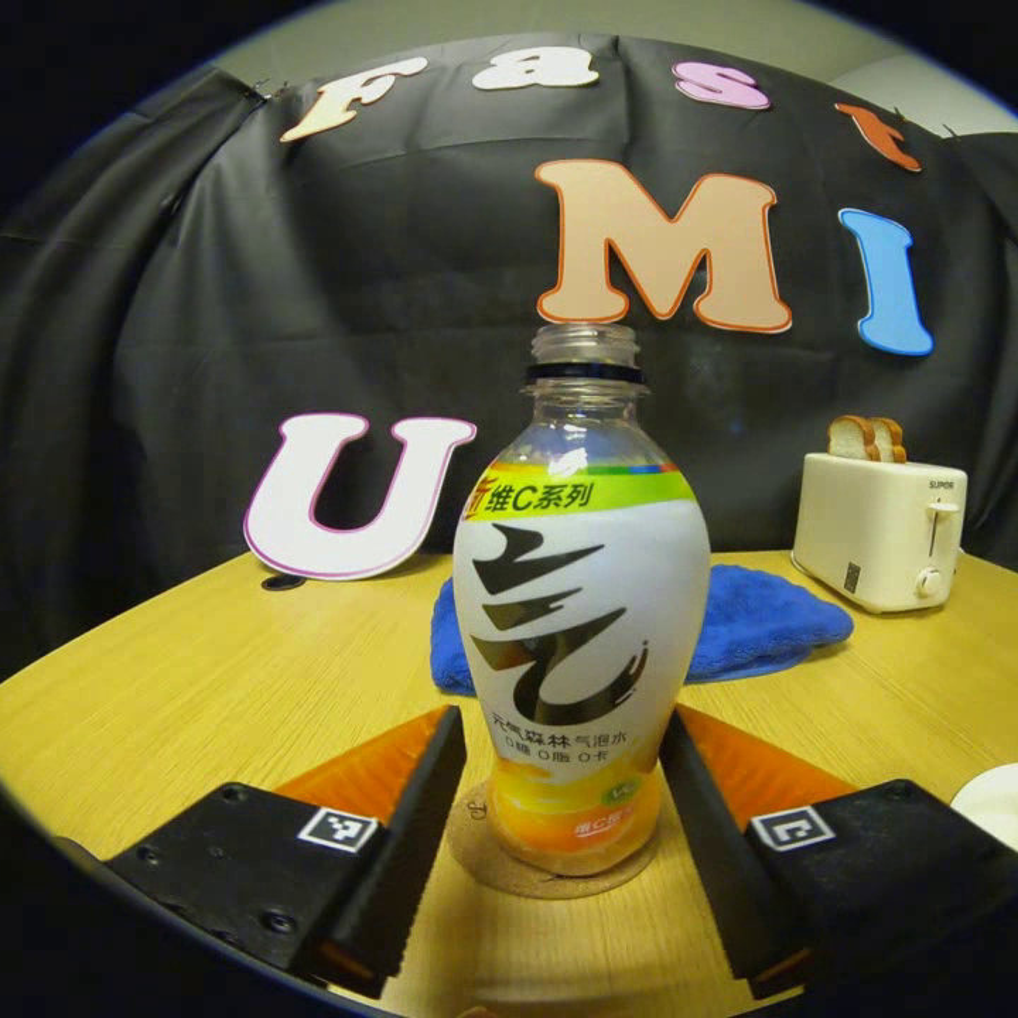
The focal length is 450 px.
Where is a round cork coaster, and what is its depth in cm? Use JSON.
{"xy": [468, 832], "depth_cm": 13.5}
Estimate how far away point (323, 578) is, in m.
0.465
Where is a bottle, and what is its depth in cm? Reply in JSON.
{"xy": [581, 546], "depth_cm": 8.7}
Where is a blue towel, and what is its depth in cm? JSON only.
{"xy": [769, 619], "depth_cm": 28.9}
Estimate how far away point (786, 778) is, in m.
0.086
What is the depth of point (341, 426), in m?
0.562
